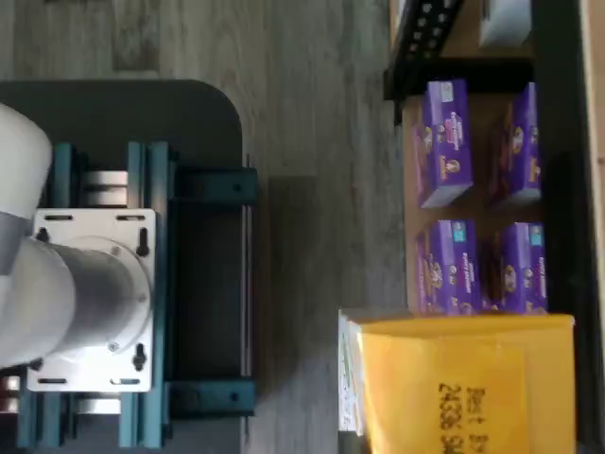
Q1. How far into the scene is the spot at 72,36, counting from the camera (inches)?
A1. 42.4 inches.

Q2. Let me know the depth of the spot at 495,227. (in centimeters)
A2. 91.0 centimeters.

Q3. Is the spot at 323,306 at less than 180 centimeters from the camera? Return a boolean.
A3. True

